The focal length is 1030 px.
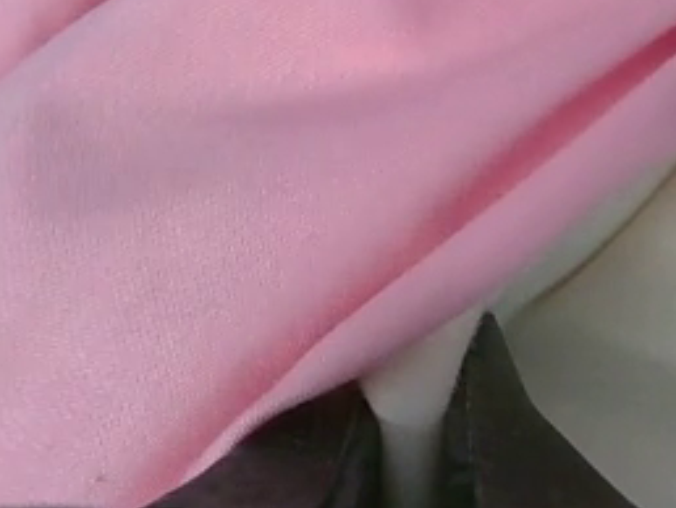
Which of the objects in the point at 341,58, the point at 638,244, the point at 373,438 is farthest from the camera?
the point at 638,244

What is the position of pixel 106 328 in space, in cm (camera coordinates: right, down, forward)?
(-2.6, 0.8, 12.1)

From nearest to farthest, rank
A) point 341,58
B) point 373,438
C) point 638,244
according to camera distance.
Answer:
point 373,438 < point 341,58 < point 638,244

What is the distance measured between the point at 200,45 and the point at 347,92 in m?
0.019

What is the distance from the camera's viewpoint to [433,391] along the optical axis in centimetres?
11.1

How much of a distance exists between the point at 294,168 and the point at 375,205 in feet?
0.034

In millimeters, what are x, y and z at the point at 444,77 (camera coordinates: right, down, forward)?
(12, -21, 119)

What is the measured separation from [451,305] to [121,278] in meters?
0.038

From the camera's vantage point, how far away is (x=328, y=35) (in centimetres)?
12.1

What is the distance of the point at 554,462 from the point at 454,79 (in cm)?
5.0

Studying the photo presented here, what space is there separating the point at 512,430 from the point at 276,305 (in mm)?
31

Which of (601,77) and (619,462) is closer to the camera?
(601,77)

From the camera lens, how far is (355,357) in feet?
0.374

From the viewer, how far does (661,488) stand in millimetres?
159

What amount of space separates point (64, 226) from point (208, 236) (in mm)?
19

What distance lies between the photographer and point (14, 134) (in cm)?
13.0

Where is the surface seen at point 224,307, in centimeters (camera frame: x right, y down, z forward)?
(-1.2, 0.6, 11.5)

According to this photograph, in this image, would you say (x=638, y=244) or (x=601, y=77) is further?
(x=638, y=244)

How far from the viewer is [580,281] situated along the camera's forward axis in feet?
0.528

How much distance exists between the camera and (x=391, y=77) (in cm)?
12.0

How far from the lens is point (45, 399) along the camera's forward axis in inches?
4.92

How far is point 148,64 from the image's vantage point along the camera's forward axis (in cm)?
12.6

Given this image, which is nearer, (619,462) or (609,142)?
(609,142)
